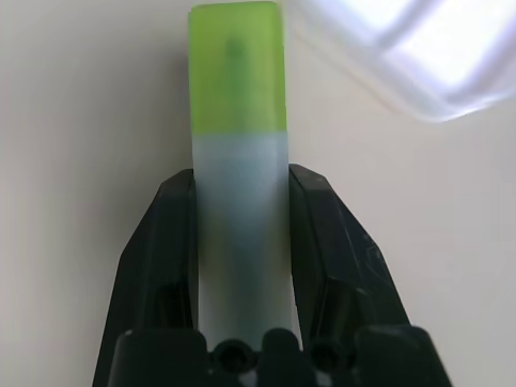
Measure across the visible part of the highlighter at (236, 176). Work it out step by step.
Real size ≈ 2.4 cm
Edge pixels: (195, 178), (288, 174)
Size in the image = √((288 − 195)² + (178 − 174)²) = 93 px
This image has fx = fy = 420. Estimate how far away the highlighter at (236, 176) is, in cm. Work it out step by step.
Distance from the camera = focal length × real size ÷ size in the image = 420 × 2.4 ÷ 93 = 10.8 cm
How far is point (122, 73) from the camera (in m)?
0.163
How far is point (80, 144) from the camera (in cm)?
16.1
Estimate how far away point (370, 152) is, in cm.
16.1
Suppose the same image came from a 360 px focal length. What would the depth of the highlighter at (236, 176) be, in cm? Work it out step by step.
Distance from the camera = focal length × real size ÷ size in the image = 360 × 2.4 ÷ 93 = 9.3 cm
